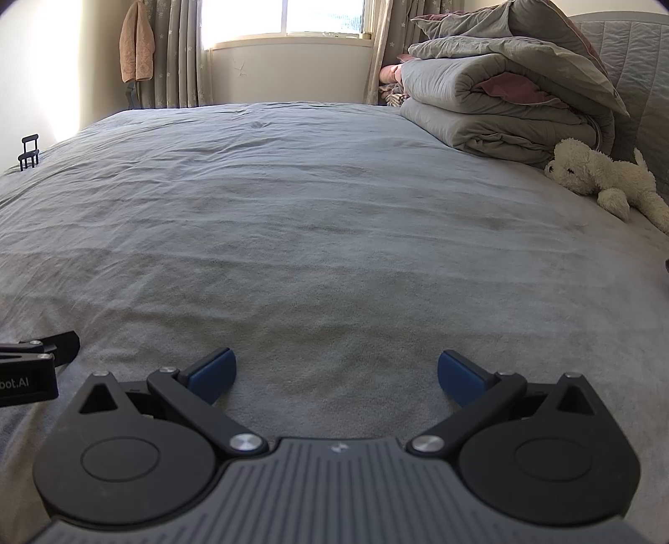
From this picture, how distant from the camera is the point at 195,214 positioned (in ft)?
0.89

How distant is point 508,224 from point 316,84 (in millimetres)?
2277

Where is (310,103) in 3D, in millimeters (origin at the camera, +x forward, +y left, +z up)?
(1187, 112, 745)

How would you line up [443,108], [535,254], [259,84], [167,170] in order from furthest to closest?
[259,84] → [443,108] → [167,170] → [535,254]

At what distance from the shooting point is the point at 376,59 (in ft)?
5.92

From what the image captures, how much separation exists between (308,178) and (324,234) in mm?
139

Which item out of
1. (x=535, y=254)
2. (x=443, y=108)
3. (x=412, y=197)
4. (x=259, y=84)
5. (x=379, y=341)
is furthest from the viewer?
(x=259, y=84)

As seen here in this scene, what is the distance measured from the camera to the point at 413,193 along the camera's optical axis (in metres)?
0.34

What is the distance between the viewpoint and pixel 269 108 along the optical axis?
102.7cm

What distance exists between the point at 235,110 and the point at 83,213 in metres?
0.92

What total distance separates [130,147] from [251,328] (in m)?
0.67

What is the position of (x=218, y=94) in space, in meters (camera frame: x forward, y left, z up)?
(2.061, 0.951, 1.474)

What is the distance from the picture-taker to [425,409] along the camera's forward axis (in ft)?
0.41

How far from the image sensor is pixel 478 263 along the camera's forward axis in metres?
0.23

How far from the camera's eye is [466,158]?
527mm

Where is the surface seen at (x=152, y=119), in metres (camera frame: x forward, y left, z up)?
(1.005, 0.767, 0.657)

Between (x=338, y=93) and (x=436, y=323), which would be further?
(x=338, y=93)

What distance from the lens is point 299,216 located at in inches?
10.85

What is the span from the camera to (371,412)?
4.87 inches

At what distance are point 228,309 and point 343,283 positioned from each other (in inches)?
2.85

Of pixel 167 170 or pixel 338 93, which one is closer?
pixel 167 170

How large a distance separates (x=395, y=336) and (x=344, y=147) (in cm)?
42.9
